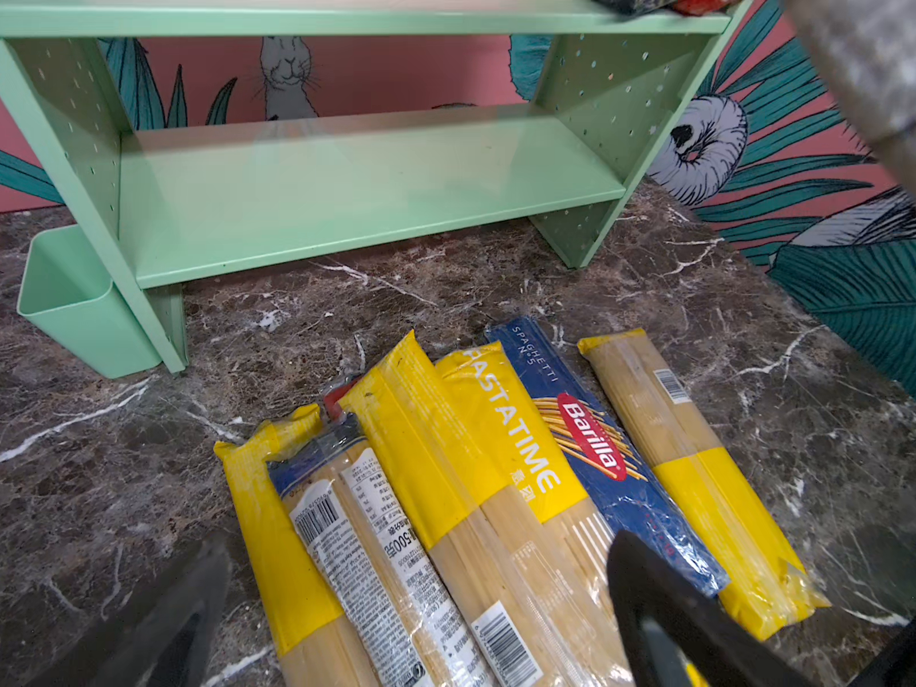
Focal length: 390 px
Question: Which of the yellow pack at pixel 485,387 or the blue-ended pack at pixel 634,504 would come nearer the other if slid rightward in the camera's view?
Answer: the yellow pack

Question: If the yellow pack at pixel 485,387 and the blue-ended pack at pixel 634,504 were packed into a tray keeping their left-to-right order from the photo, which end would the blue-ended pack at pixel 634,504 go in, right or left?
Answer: right

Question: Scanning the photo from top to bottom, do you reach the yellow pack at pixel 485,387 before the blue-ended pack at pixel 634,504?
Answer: yes

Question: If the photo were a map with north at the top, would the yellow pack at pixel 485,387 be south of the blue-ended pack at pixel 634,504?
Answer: no

